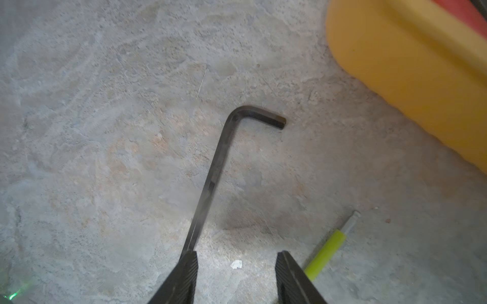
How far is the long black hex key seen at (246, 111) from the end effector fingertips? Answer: The distance separating the long black hex key seen at (246, 111) from the fingertips is 0.091 m.
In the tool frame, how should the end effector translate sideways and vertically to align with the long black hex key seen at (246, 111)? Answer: The in-plane displacement from the gripper axis to the long black hex key seen at (246, 111) amounts to 0.005 m to the right and 0.060 m up.
